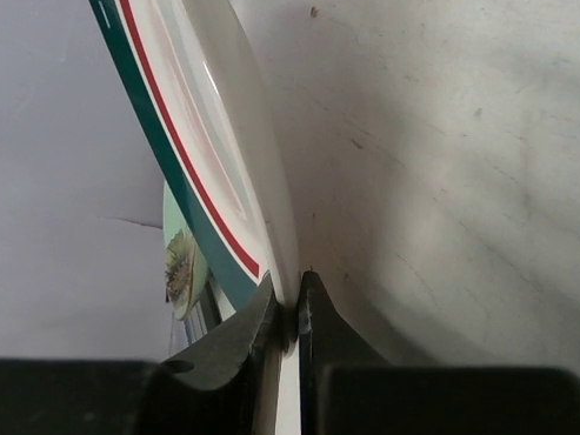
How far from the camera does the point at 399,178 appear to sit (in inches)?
4.84

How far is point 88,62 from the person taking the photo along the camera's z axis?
42.5 centimetres

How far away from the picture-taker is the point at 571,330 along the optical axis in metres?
0.074

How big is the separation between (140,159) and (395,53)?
396mm

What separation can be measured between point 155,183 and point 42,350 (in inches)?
9.67

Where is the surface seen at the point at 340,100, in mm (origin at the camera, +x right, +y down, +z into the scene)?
(17, -39, 156)

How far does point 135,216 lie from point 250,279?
0.333 metres

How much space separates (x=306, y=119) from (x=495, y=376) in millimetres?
161

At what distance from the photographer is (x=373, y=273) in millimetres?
135

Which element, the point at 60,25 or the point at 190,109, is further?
the point at 60,25

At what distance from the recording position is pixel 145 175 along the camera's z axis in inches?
19.23

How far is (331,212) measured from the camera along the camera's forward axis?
0.162m

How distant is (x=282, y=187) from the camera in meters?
0.126

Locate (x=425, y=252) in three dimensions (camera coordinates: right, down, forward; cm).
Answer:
(3.3, 0.9, 11.2)

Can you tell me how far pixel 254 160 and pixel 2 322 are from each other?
51.4 cm

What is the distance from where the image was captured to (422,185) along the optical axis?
4.47 inches

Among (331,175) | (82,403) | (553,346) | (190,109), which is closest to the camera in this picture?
(82,403)

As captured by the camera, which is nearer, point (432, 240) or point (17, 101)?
point (432, 240)

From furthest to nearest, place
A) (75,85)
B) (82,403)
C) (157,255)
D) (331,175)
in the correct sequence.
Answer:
(157,255), (75,85), (331,175), (82,403)

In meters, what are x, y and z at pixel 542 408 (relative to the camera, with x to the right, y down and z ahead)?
(0.018, 0.014, 0.031)

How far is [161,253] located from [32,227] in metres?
0.132

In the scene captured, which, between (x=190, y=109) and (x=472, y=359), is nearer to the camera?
(x=472, y=359)

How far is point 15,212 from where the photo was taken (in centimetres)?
46.4
